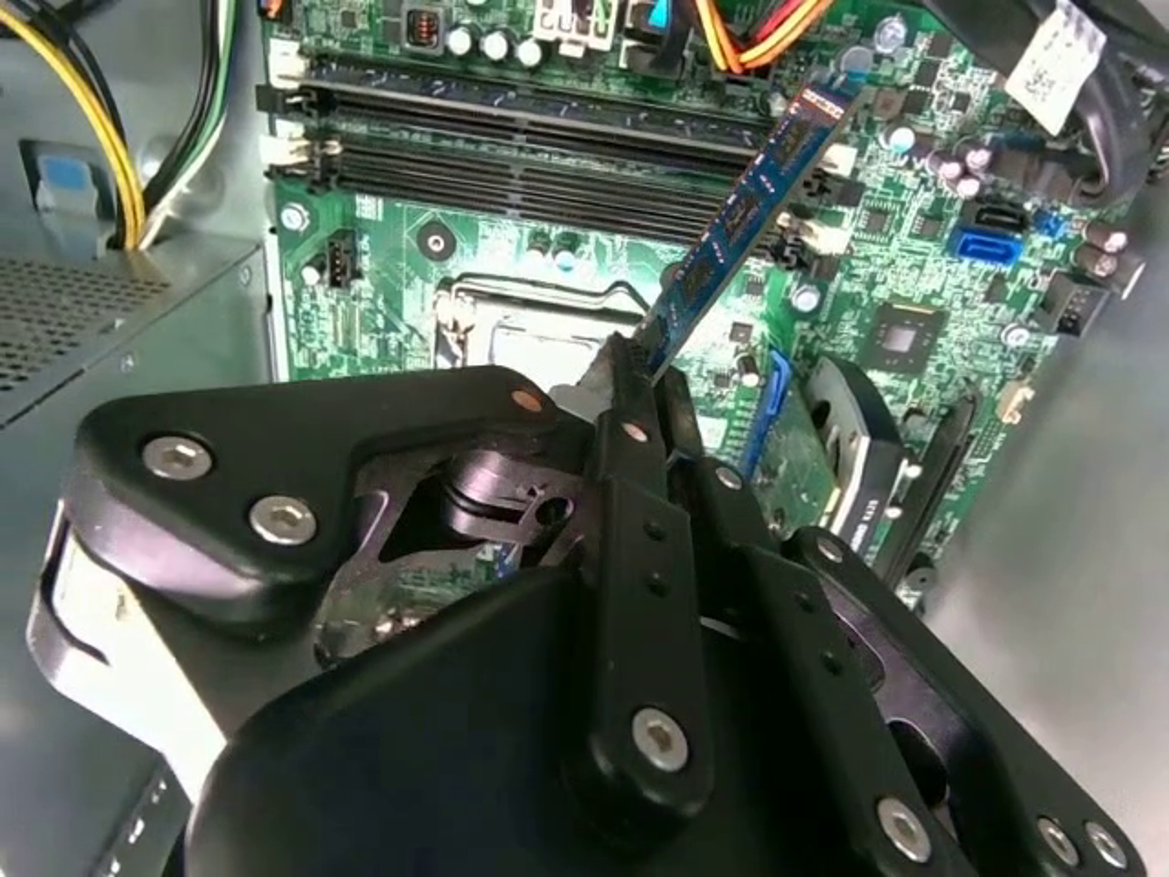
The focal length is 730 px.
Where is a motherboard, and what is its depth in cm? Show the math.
Position in the image: (501, 172)
Edges: (268, 71), (1048, 354)
Size in the image = √((1048 - 268)² + (354 - 71)²) = 830 px
Actual size ≈ 23.9 cm
Distance = focal length · actual size / size in the image = 730 · 23.9 / 830 = 21.0 cm
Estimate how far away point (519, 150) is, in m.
0.203
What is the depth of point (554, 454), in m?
0.123
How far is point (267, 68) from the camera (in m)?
0.198
